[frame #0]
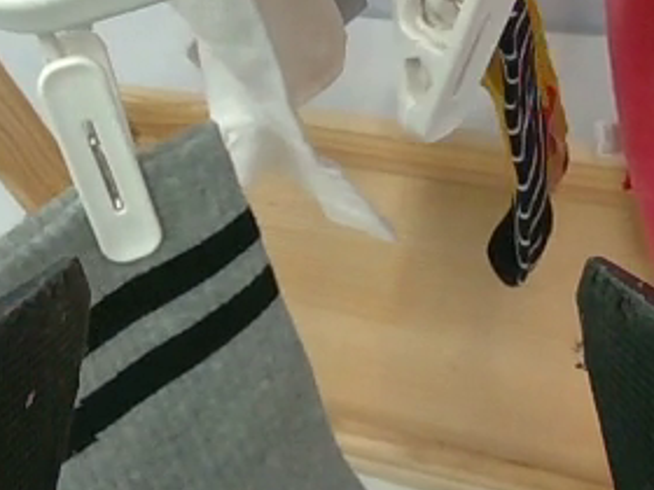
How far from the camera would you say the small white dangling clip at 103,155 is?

About 18.4 centimeters.

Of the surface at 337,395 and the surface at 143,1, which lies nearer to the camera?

The surface at 143,1.

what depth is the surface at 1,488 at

About 11.3 centimeters.

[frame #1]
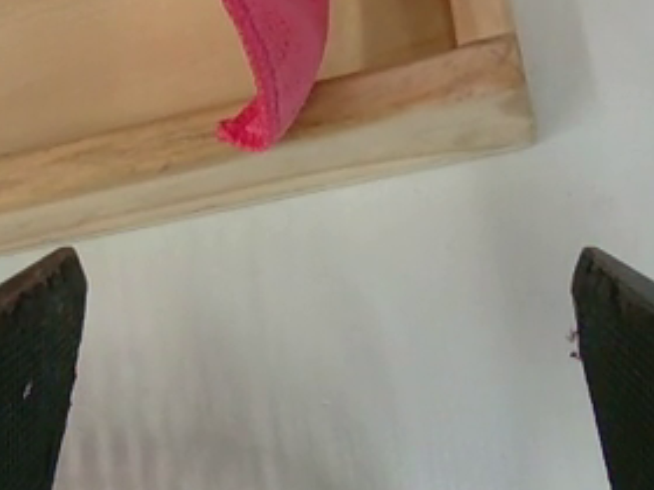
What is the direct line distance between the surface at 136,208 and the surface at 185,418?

About 6.9 centimeters.

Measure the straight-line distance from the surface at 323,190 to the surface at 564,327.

About 8.8 centimeters.

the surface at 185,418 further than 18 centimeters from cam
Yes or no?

Yes.

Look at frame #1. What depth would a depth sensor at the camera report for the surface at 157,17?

About 33.1 centimeters.

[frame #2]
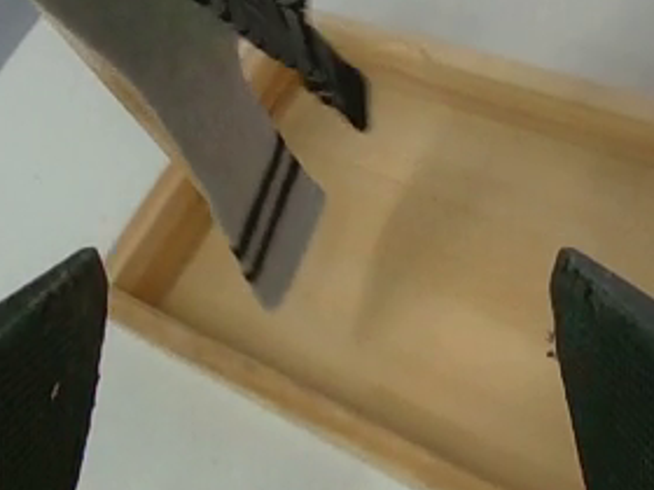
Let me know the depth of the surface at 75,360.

About 13.3 centimeters.

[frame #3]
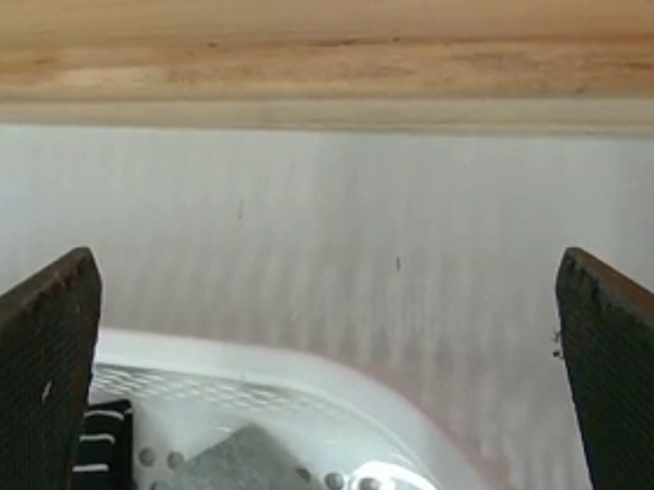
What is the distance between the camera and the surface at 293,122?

About 31.4 centimeters.

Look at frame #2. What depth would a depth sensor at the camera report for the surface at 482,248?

About 53.1 centimeters.

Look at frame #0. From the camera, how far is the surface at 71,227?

About 18.9 centimeters.

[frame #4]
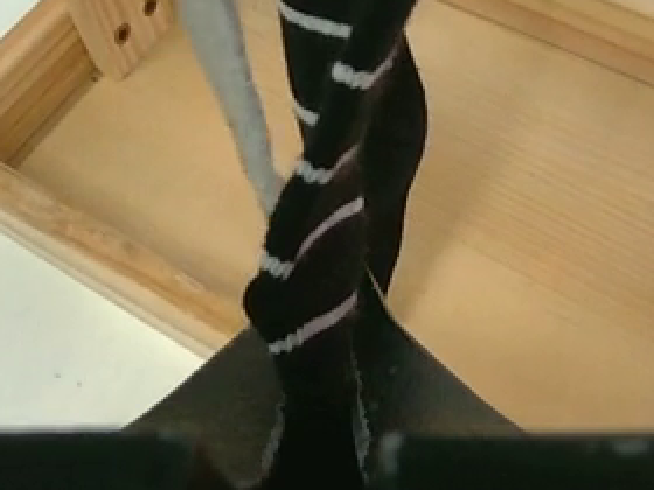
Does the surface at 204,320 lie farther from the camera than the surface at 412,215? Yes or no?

No.

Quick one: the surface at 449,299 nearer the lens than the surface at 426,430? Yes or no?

No.

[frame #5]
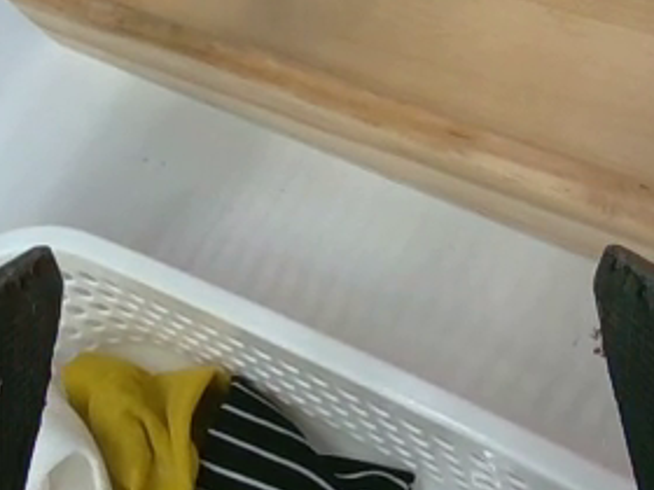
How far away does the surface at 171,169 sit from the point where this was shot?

About 44.2 centimeters.

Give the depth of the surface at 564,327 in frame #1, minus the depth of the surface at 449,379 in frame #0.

-32.1 centimeters.

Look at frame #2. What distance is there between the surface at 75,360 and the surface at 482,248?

About 41.7 centimeters.

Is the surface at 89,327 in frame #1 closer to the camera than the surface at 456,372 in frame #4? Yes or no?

Yes.

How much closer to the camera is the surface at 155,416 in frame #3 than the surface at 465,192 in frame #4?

8.8 centimeters.

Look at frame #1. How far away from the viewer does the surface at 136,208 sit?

About 29.7 centimeters.

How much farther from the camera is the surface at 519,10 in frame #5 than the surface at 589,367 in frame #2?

26.9 centimeters.

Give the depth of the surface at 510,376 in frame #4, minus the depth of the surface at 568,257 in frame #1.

9.7 centimeters.

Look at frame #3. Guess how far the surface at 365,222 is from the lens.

About 31.4 centimeters.

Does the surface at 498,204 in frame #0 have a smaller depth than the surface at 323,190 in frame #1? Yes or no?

No.

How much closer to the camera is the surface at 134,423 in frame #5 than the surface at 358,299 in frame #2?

20.7 centimeters.

